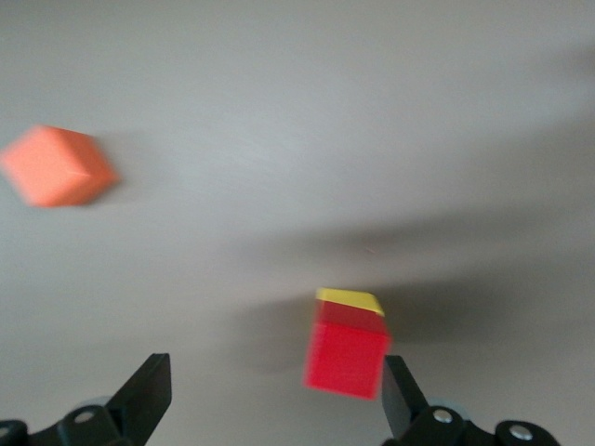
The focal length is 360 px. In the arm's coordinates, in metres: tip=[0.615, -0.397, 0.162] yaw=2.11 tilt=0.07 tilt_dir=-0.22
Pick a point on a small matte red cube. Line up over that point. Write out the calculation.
Small matte red cube: pixel (346, 354)
Going straight down, the gripper lands at: (297, 268)
Gap right in the picture: about 0.037 m
Gap up in the picture: about -0.034 m
Picture right, in the arm's axes = (cos(yaw), sin(yaw)) = (cos(2.11), sin(2.11)) = (-0.513, 0.858)
Picture up, in the arm's axes = (-sin(yaw), cos(yaw)) = (-0.858, -0.513)
Move = gap right * picture right + gap up * picture up = 0.037 * (-0.513, 0.858) + (-0.034) * (-0.858, -0.513) = (0.010, 0.049) m
Target = tip + move = (0.615, -0.397) + (0.010, 0.049) = (0.625, -0.348) m
Distance to move = sqrt(0.010^2 + 0.049^2) = 0.050 m
Lined up before the move (within 0.02 m)? 0.050 >= 0.02, so no
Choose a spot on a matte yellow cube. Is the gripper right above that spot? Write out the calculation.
Matte yellow cube: pixel (350, 299)
Going straight down, the gripper lands at: (297, 268)
Gap right in the picture: about 0.047 m
Gap up in the picture: about -0.020 m
Picture right, in the arm's axes = (cos(yaw), sin(yaw)) = (cos(2.11), sin(2.11)) = (-0.513, 0.858)
Picture up, in the arm's axes = (-sin(yaw), cos(yaw)) = (-0.858, -0.513)
Move = gap right * picture right + gap up * picture up = 0.047 * (-0.513, 0.858) + (-0.020) * (-0.858, -0.513) = (-0.007, 0.051) m
Target = tip + move = (0.615, -0.397) + (-0.007, 0.051) = (0.608, -0.346) m
Distance to move = sqrt((-0.007)^2 + 0.051^2) = 0.051 m
Lined up (within 0.02 m)? 0.051 >= 0.02, so no
